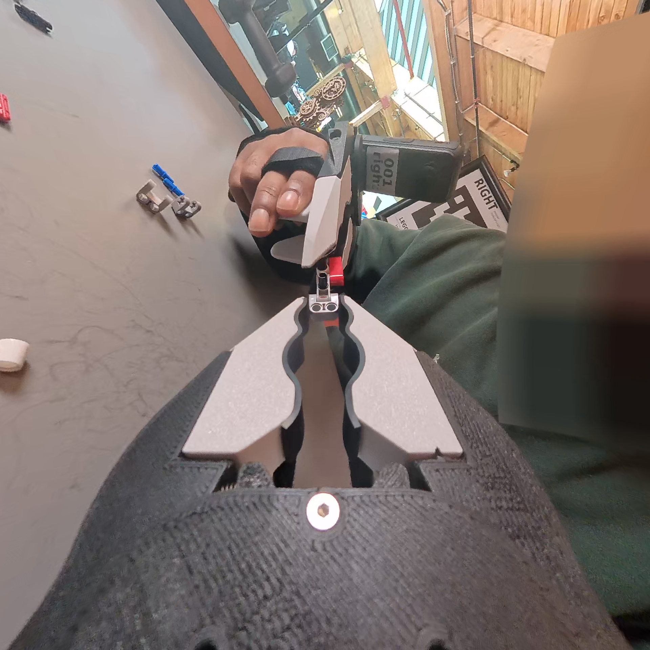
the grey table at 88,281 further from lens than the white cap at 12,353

yes

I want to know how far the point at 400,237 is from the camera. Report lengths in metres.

I'd say 0.439 metres.

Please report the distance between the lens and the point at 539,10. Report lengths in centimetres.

295.1 centimetres or so.

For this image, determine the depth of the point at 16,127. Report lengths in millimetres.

Around 129 millimetres.

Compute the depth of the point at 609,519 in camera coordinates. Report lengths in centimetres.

Roughly 20.7 centimetres from the viewpoint.

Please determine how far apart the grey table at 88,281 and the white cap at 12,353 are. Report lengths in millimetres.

It comes to 50 millimetres.

